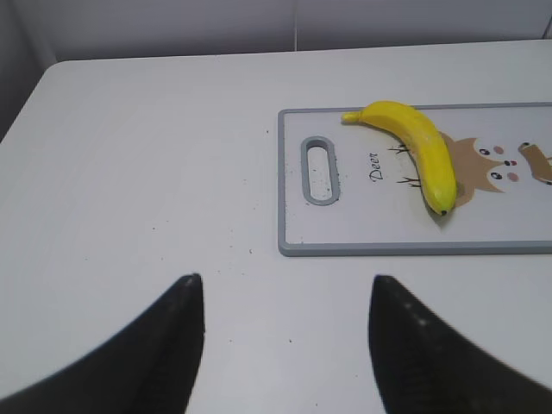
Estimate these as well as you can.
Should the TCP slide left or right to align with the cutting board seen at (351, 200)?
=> Right
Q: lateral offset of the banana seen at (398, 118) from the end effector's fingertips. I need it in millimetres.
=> 137 millimetres right
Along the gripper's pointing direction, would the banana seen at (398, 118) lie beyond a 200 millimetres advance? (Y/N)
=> Y
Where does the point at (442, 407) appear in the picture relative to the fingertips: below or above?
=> Below
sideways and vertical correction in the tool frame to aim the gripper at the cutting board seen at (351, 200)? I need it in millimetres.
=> 76 millimetres right, then 95 millimetres down
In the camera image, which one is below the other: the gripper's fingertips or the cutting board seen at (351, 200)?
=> The gripper's fingertips
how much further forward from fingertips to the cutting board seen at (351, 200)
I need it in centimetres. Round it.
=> 32 centimetres
